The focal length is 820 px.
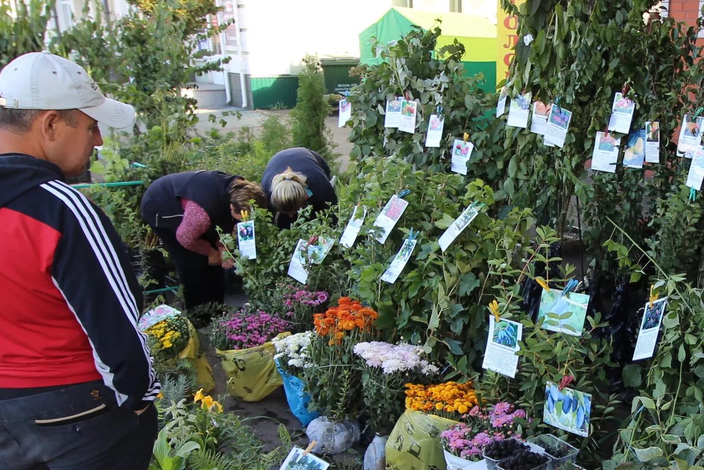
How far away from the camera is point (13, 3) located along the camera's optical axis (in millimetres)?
12819

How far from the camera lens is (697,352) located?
9.16 ft

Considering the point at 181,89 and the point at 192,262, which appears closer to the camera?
the point at 192,262

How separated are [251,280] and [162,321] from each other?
686 mm

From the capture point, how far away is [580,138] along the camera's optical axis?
14.8 ft

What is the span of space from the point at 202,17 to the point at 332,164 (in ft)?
20.7

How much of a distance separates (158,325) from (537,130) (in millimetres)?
2332

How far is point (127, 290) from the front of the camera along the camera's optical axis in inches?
105

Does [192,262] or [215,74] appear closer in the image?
[192,262]

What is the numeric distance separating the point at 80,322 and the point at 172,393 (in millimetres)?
1868

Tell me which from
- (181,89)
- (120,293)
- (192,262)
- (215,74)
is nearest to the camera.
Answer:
(120,293)

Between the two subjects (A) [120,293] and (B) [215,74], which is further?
(B) [215,74]

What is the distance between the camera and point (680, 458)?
8.08 feet

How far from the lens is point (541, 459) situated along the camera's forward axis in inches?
119

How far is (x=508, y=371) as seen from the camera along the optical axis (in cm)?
346

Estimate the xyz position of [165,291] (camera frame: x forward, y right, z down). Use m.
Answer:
(6.18, -1.23, 0.43)

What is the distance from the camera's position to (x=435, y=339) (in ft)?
13.3

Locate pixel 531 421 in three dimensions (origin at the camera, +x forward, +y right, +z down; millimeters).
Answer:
(3327, 745, 780)

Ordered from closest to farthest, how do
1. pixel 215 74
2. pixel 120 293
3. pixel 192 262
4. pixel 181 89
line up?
pixel 120 293
pixel 192 262
pixel 181 89
pixel 215 74

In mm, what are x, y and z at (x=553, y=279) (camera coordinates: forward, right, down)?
(3973, 993, 215)

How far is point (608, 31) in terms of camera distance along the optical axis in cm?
426

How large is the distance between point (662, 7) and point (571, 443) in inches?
116

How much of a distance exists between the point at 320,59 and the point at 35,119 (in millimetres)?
17835
